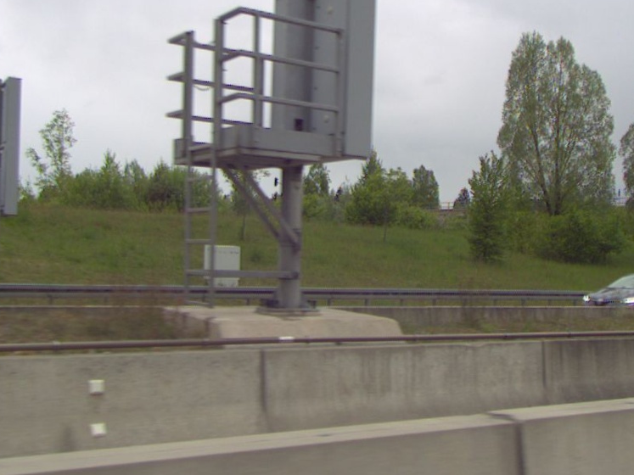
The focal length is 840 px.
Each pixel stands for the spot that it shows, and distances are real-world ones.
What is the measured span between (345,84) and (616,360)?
4585 millimetres

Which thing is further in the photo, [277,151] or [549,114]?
[549,114]

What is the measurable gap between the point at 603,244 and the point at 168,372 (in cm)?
4704

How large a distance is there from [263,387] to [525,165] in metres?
48.2

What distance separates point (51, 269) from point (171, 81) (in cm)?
1949

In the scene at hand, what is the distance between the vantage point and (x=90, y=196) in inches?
1742

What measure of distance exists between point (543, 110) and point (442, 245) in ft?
42.4

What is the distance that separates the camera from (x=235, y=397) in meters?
6.92

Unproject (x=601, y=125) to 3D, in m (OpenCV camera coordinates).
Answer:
(18.03, -6.76, 53.73)

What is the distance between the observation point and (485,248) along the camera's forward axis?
4298 centimetres

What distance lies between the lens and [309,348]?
738cm

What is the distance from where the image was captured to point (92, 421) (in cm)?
620

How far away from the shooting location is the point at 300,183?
8.32 m

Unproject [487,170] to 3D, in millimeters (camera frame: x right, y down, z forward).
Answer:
(8827, -3321, 43608)

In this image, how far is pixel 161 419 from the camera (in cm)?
647

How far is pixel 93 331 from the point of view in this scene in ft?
23.6

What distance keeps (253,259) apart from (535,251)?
2132cm

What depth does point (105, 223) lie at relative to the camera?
34080 mm

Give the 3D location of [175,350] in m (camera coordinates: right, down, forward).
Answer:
(-1.16, 0.89, 6.78)

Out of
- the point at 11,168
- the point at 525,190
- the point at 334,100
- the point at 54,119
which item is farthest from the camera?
the point at 525,190

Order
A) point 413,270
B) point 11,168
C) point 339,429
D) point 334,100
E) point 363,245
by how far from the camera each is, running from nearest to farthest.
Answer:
point 339,429, point 334,100, point 11,168, point 413,270, point 363,245

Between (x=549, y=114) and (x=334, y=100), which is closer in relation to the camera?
(x=334, y=100)

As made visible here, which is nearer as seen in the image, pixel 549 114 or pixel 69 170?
pixel 69 170
